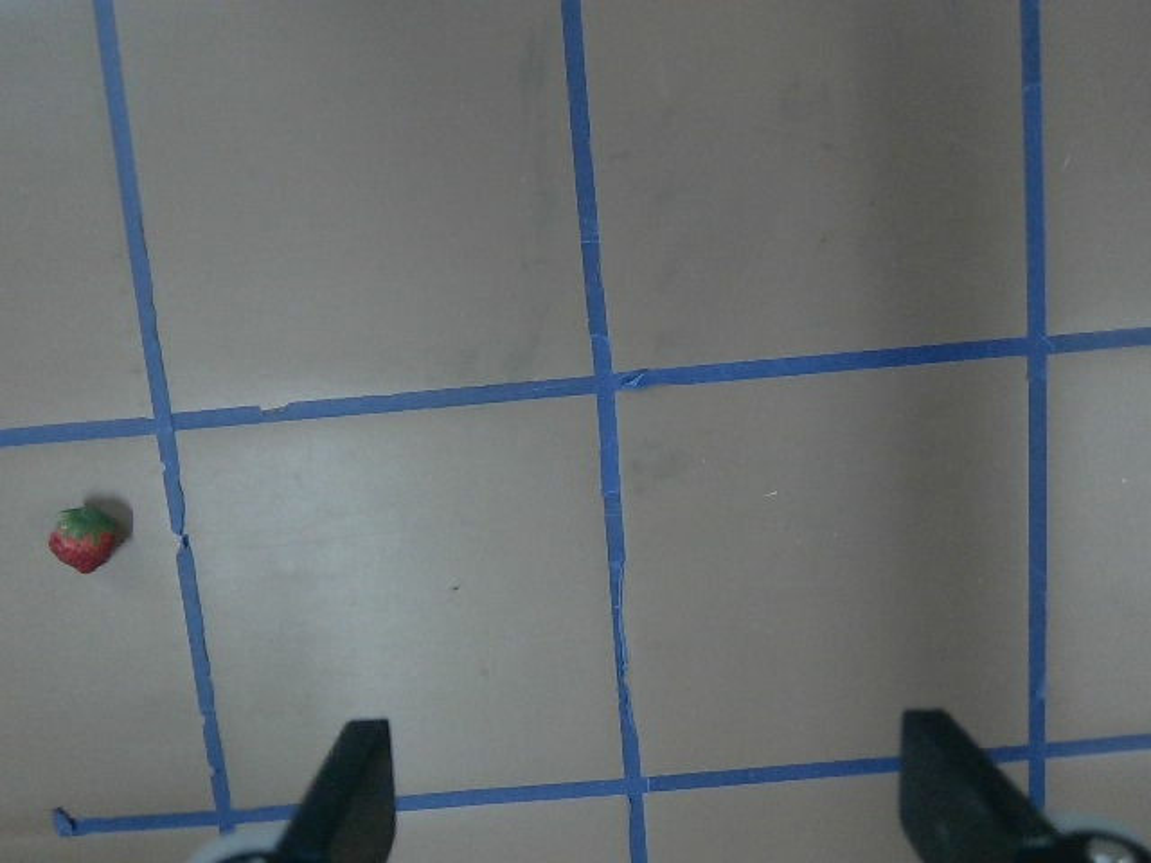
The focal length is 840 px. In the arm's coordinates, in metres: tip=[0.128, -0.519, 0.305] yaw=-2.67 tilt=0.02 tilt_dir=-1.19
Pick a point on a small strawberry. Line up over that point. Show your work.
Small strawberry: at (87, 540)
Spot straight below the gripper: (604, 494)
Gap right in the image ~ -0.276 m
Gap up in the image ~ -0.014 m
Image right, in the arm's axes = (cos(yaw), sin(yaw)) = (cos(-2.67), sin(-2.67)) = (-0.891, -0.454)
Image up, in the arm's axes = (-sin(yaw), cos(yaw)) = (0.454, -0.891)
Move = gap right * image right + gap up * image up = -0.276 * (-0.891, -0.454) + (-0.014) * (0.454, -0.891) = (0.240, 0.138) m
Target = tip + move = (0.128, -0.519) + (0.240, 0.138) = (0.368, -0.381) m
Length of the move = sqrt(0.240**2 + 0.138**2) = 0.277 m
Lined up to begin with (within 0.02 m)? 0.277 >= 0.02, so no
